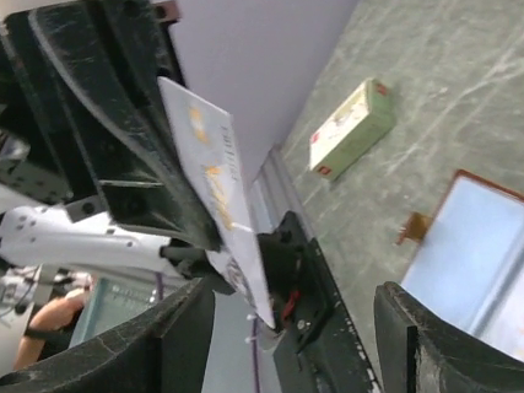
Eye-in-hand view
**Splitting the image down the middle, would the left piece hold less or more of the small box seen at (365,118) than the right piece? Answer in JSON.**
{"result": "less"}

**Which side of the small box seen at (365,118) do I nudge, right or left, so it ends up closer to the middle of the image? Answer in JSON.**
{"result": "right"}

